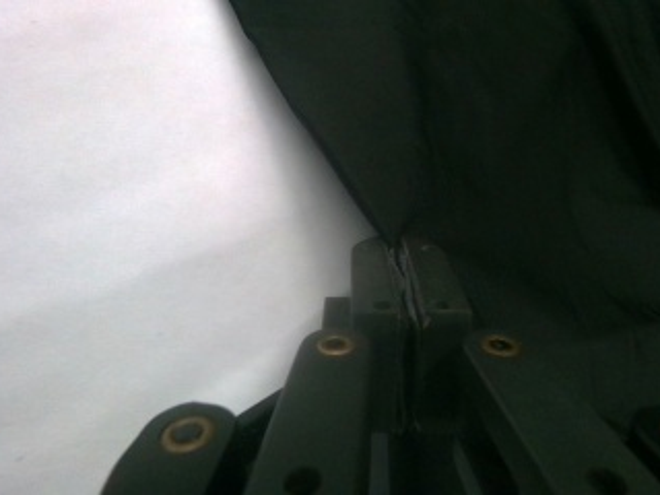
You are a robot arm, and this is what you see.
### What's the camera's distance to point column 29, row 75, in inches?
5 in

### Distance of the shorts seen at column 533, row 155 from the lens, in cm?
17 cm

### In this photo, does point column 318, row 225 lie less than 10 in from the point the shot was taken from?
Yes

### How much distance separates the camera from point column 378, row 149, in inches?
5 in

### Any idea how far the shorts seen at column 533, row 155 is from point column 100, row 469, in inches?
7 in

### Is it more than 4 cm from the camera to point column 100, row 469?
Yes

